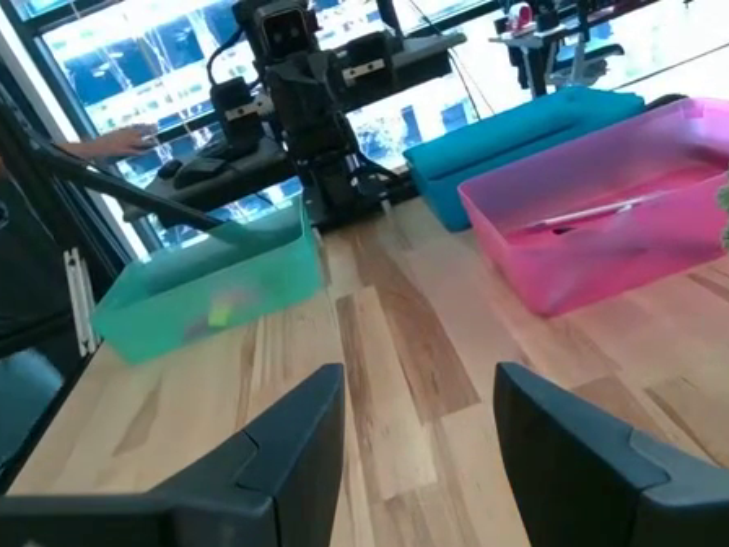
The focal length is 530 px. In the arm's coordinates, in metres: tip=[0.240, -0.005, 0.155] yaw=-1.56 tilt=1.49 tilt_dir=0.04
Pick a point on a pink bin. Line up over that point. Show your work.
Pink bin: at (624, 218)
Going straight down, the gripper lands: below the image
Offset right in the image ≈ 0.139 m
Offset up in the image ≈ 0.264 m
Image right, in the arm's axes = (cos(yaw), sin(yaw)) = (cos(-1.56), sin(-1.56)) = (0.011, -1.000)
Image up, in the arm's axes = (-sin(yaw), cos(yaw)) = (1.000, 0.011)
Move = offset right × image right + offset up × image up = 0.139 × (0.011, -1.000) + 0.264 × (1.000, 0.011) = (0.266, -0.136) m
Goal = tip + move = (0.240, -0.005) + (0.266, -0.136) = (0.506, -0.141) m
Length of the move = √(0.266² + (-0.136)²) = 0.299 m
Lined up already (within 0.02 m)? 0.299 ≥ 0.02, so no
